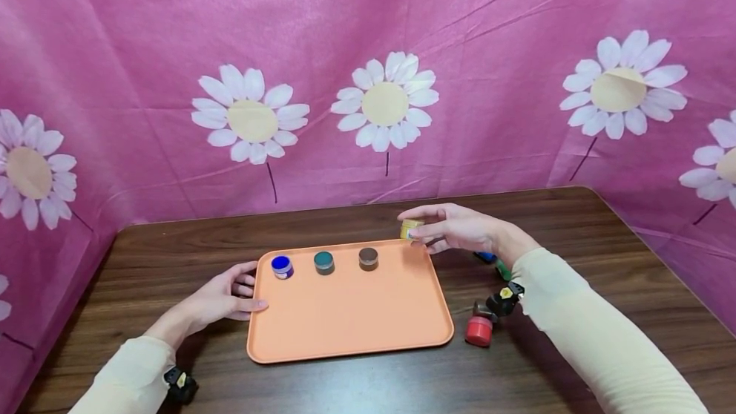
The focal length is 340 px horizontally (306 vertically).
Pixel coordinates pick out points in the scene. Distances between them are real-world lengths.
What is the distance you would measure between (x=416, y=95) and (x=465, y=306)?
391 mm

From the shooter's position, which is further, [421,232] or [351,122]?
[351,122]

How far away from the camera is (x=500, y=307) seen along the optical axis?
1.496ft

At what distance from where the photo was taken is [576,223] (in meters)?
0.672

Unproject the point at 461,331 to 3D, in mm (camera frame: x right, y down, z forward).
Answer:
(136, 203, 501)

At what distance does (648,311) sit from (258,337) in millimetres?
591

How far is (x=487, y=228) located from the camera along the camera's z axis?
1.569ft

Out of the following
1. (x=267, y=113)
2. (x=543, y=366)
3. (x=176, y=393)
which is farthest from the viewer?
(x=267, y=113)

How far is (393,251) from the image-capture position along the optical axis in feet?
2.017

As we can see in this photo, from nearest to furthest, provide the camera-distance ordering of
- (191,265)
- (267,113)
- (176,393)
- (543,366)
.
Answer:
(176,393) → (543,366) → (267,113) → (191,265)

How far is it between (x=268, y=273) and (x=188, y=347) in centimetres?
16.7

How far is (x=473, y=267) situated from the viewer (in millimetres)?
602

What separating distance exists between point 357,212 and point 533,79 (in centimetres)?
40.7

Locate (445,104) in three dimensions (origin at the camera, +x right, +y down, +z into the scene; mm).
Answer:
(133, -195, 600)

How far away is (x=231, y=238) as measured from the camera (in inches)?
25.86

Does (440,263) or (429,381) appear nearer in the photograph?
(429,381)

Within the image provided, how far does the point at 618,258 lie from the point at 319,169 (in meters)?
0.560

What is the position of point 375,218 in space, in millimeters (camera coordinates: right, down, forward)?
(15, 26, 698)

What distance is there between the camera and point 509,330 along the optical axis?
1.663 feet

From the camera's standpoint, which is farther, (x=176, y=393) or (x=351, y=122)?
(x=351, y=122)

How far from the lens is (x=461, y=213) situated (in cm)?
50.9

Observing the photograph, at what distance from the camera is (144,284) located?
1.888ft

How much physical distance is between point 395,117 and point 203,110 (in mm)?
316
